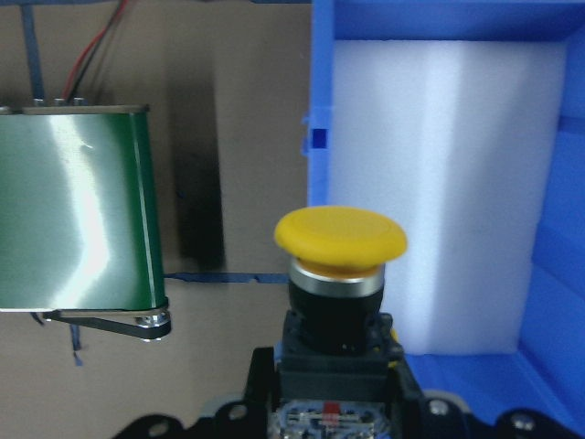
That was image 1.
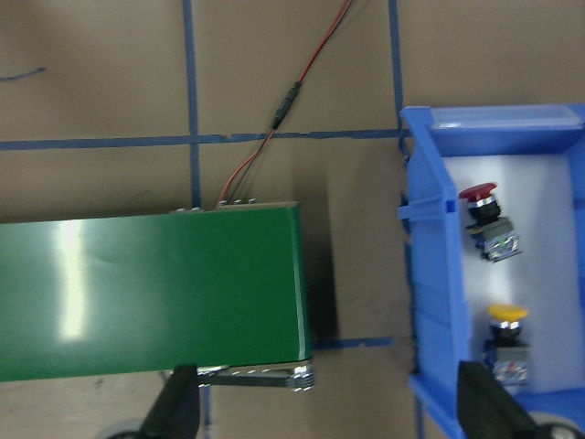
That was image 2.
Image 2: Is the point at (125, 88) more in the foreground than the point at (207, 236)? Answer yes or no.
No
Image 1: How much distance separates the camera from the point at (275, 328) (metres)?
0.415m
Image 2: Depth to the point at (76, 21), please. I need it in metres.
0.477m
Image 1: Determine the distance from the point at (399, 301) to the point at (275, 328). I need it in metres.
0.124m
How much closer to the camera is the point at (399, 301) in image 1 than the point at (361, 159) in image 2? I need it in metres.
0.122m
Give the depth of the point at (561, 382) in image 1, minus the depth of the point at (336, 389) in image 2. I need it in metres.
-0.161m
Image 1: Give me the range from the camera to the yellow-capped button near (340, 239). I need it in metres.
0.130m
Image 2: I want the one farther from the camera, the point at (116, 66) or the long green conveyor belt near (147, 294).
The point at (116, 66)
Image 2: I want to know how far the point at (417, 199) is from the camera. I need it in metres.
0.436m
